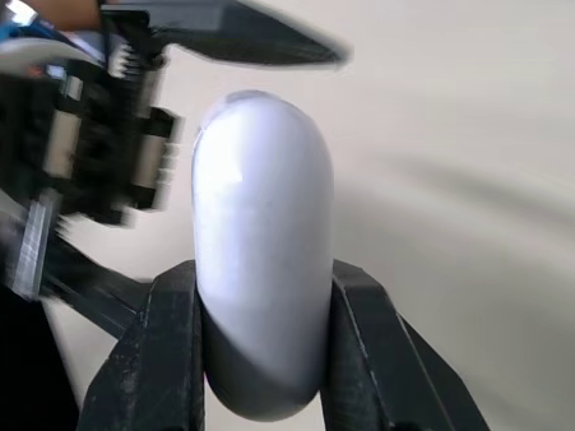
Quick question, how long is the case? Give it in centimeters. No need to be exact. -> 5
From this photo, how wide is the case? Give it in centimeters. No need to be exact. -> 2
